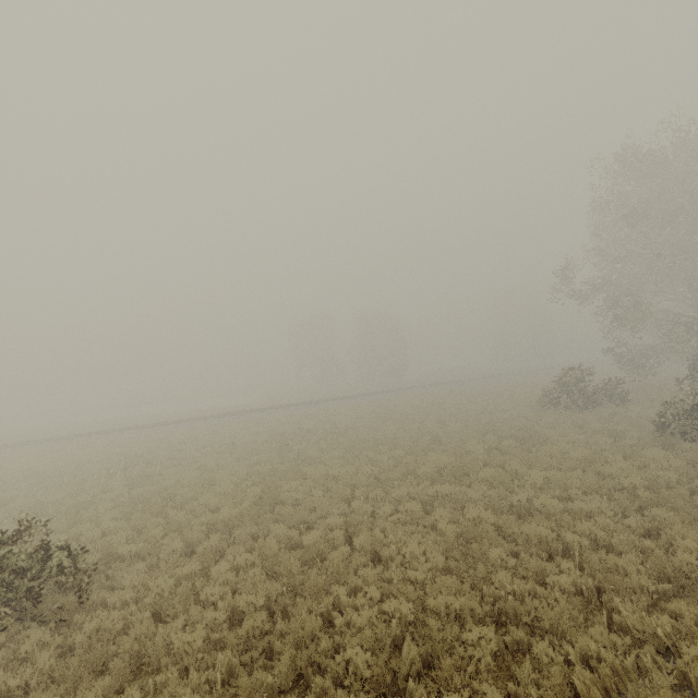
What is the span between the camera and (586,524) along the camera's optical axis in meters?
8.10

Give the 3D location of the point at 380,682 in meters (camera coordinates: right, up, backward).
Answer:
(0.45, -4.79, -5.02)

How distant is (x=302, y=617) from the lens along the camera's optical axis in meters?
6.23

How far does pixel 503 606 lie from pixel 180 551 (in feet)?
25.9

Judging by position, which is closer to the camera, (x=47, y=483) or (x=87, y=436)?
(x=47, y=483)

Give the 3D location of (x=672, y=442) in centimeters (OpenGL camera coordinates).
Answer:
(1300, -375, -1403)

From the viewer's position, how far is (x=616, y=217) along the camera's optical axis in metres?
24.0

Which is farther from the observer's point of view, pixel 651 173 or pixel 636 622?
pixel 651 173

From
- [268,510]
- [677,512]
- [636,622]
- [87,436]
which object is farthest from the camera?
[87,436]

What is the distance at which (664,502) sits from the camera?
871 centimetres

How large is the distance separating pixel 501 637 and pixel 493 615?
45 cm

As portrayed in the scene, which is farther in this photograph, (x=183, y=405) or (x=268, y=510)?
(x=183, y=405)

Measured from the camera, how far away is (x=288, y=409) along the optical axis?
1363 inches

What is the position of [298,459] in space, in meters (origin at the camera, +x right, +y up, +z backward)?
(-2.42, -5.29, -16.67)

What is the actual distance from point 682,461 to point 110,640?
1699 centimetres

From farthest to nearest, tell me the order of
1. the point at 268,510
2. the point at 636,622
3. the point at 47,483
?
the point at 47,483 > the point at 268,510 > the point at 636,622

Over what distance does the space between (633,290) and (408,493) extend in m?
23.4

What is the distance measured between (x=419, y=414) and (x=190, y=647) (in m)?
22.1

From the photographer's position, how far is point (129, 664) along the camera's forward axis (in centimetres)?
593

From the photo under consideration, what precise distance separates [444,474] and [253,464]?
876 cm

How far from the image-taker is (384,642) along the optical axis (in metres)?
5.82

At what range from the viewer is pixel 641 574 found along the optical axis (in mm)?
6629
